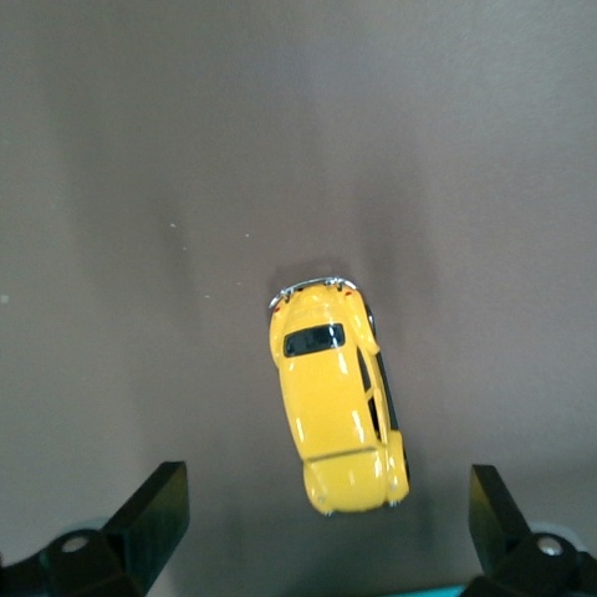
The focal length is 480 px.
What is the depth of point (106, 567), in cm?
9.8
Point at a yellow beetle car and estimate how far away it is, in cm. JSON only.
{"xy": [325, 347], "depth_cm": 19.4}
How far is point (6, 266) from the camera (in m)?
0.234
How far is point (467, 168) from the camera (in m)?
0.211
